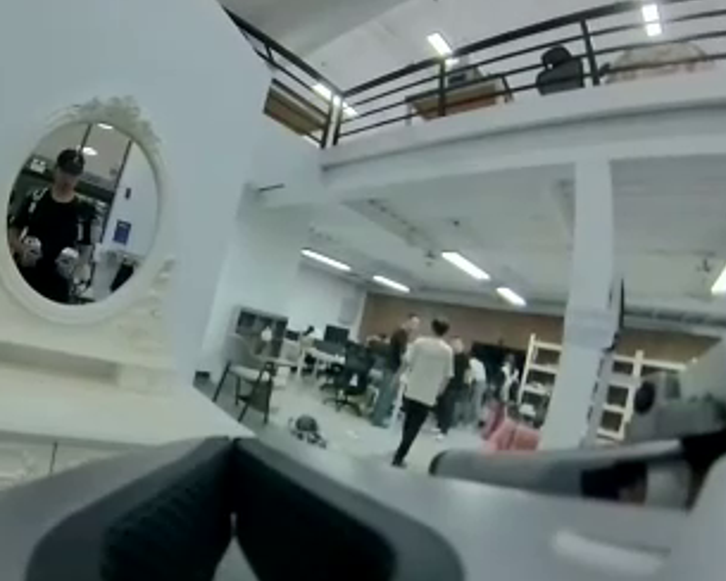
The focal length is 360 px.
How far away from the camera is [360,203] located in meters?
4.010

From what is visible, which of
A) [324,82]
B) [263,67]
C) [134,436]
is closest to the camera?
[134,436]

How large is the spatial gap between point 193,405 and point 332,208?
3536 millimetres

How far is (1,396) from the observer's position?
1.651 feet

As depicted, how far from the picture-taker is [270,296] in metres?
4.528

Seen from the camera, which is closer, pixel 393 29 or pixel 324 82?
pixel 324 82

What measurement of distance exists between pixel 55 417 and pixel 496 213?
3980mm

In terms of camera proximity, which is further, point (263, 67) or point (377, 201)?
point (377, 201)

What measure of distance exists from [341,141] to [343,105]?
0.443 m

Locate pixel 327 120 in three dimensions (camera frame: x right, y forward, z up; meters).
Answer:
(-0.295, 3.673, 1.817)

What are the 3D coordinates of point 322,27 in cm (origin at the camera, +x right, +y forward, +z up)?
(-29.0, 415.9, 347.0)

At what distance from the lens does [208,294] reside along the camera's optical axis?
46.22 inches

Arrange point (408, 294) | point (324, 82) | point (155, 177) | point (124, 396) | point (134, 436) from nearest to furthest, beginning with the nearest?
point (134, 436) < point (124, 396) < point (155, 177) < point (324, 82) < point (408, 294)

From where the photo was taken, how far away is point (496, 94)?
9.442 feet

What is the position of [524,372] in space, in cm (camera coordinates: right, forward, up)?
(267.8, 614.6, -132.3)

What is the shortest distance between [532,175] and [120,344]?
2916mm

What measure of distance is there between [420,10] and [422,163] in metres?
3.278

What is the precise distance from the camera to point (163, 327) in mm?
1042

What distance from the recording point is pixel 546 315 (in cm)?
612.5

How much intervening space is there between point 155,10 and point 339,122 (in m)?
3.010

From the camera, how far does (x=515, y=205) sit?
355.4 centimetres

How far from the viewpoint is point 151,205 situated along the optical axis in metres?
0.991

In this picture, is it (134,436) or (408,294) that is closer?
(134,436)
